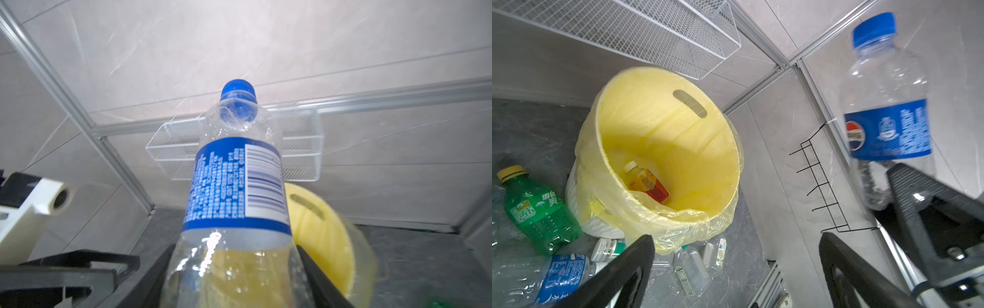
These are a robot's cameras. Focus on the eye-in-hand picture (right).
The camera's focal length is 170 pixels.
- How far across, left or right, is the bin seen at <662, 112> from the jaws (millimeters)? Roughly is fine. Tell me briefly.
- Roughly 171 millimetres to the left.
- What lateral correction lines the TCP up with the amber bottle seen at <647, 184> (millimeters)? Roughly is fine. Tell me briefly.
- Approximately 232 millimetres to the left.
- Would moving the gripper 200 millimetres in its pointing direction leave it still before the bin seen at <662, 112>? True or false?
- True
- How far must the end effector move forward until its tips are level with the amber bottle seen at <647, 184> (millimeters)? Roughly is fine. Tell me briefly.
- 304 millimetres more.
